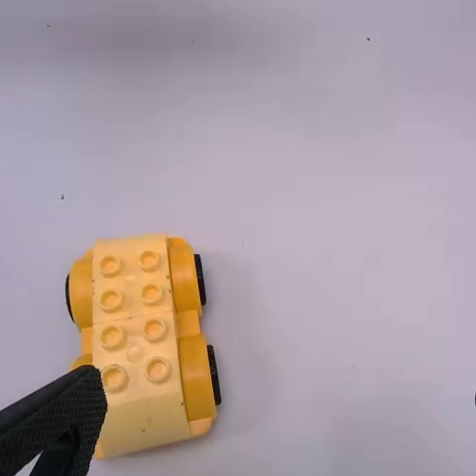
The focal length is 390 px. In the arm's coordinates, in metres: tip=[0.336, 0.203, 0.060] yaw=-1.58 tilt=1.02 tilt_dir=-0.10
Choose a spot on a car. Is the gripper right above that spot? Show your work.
Car: at (138, 343)
Where the gripper would land: (258, 432)
Offset right in the image ≈ -0.051 m
Offset up in the image ≈ 0.027 m
Image right, in the arm's axes = (cos(yaw), sin(yaw)) = (cos(-1.58), sin(-1.58)) = (-0.009, -1.000)
Image up, in the arm's axes = (-sin(yaw), cos(yaw)) = (1.000, -0.009)
Move = offset right · image right + offset up · image up = -0.051 · (-0.009, -1.000) + 0.027 · (1.000, -0.009) = (0.027, 0.051) m
New position = tip + move = (0.336, 0.203) + (0.027, 0.051) = (0.363, 0.254) m
Distance to move = √(0.027² + 0.051²) = 0.058 m
Lined up (within 0.02 m)? 0.058 ≥ 0.02, so no
